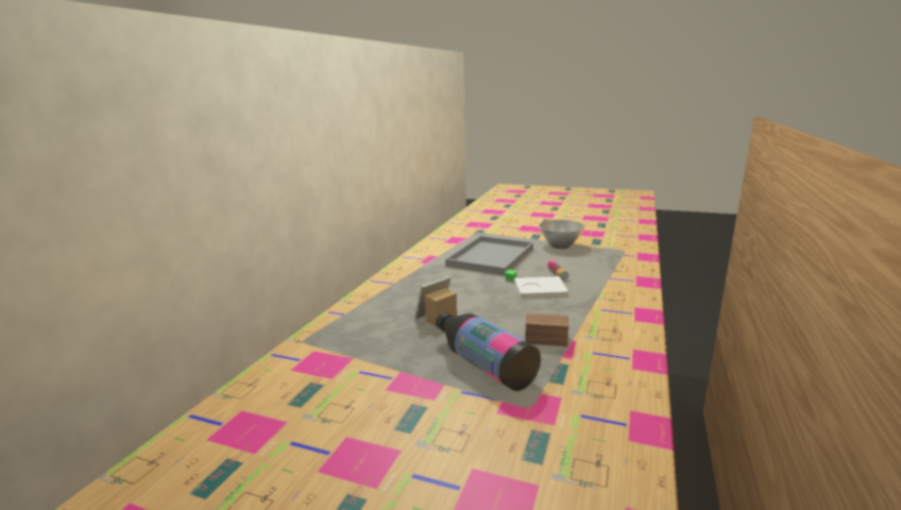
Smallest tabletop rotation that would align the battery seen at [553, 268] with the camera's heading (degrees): 11 degrees
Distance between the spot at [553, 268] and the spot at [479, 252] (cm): 21.1 cm
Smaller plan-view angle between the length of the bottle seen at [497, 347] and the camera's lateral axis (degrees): 53 degrees
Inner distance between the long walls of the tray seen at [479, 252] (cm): 13.8 cm
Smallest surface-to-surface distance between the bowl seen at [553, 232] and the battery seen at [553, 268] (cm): 11.1 cm
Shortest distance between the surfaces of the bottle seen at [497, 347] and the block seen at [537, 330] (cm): 5.6 cm
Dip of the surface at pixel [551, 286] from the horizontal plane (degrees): 1 degree
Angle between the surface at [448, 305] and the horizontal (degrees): 90 degrees
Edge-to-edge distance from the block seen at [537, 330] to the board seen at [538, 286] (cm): 13.8 cm
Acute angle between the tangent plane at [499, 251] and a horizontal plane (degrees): 0 degrees
